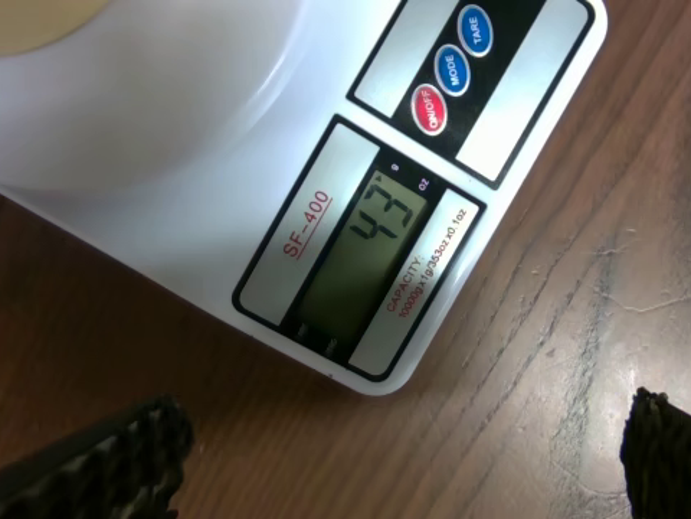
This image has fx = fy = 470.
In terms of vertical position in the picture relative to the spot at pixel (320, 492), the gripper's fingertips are further up.
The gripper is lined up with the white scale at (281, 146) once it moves 3.9 centimeters to the left and 4.1 centimeters up.
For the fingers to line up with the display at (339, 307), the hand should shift 2.2 centimeters to the left.
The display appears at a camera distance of 14.8 centimeters.
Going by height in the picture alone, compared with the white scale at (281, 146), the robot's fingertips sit lower.
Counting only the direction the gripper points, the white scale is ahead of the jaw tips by 7.2 centimeters.
